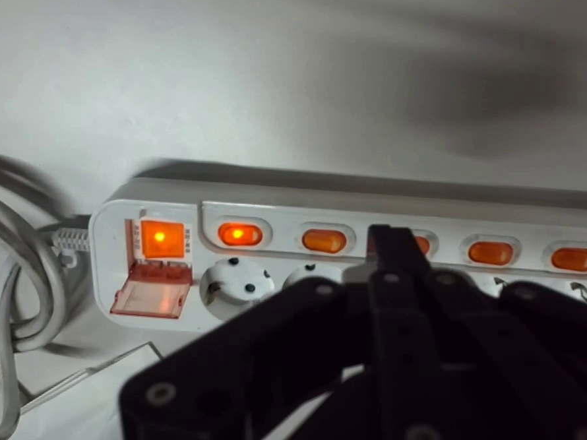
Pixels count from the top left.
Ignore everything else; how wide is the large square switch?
2.3 cm
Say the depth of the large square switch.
24.6 cm
